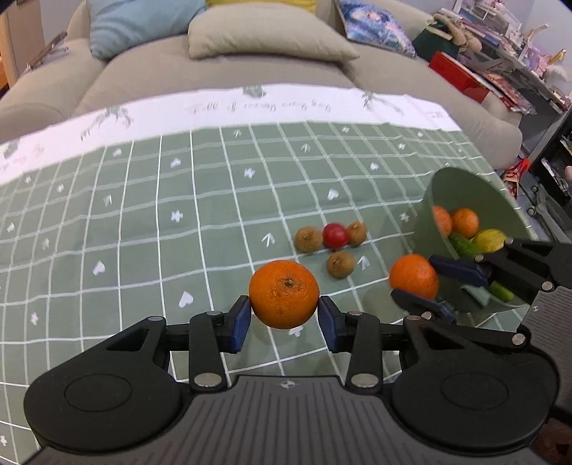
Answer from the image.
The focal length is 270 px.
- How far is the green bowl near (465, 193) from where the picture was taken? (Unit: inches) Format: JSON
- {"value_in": 12.3}
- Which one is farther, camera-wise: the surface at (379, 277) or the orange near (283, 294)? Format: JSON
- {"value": "surface at (379, 277)"}
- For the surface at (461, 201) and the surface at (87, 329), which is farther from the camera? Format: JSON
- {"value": "surface at (461, 201)"}
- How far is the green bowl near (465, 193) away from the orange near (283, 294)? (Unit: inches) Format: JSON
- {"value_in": 12.6}
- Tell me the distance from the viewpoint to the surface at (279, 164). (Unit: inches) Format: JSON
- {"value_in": 13.8}
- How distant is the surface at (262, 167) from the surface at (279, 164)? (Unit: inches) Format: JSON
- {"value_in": 1.0}
